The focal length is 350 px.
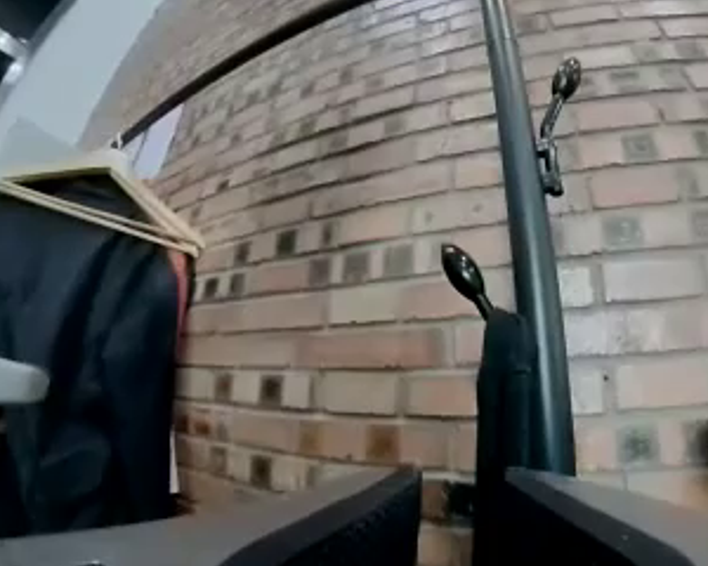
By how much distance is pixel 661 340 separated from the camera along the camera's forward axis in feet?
0.931

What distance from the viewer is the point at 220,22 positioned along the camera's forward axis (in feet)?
4.284

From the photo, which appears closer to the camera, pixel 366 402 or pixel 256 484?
pixel 366 402

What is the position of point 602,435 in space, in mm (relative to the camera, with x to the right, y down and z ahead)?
(252, 165, 294)

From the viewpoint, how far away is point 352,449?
17.96 inches

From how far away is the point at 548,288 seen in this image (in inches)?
6.47

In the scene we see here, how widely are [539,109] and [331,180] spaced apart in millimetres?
360

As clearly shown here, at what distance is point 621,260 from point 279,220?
1.830ft

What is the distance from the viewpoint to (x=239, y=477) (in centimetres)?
55.4

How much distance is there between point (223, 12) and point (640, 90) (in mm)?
1649

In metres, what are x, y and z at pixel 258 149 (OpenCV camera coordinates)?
(-0.217, -0.288, 0.782)

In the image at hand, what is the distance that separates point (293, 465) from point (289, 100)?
736 mm

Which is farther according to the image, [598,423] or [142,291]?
[142,291]

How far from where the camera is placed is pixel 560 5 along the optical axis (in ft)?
1.596

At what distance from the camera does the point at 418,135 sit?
0.552m

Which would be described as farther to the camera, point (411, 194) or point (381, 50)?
point (381, 50)

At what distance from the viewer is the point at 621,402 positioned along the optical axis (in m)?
0.292
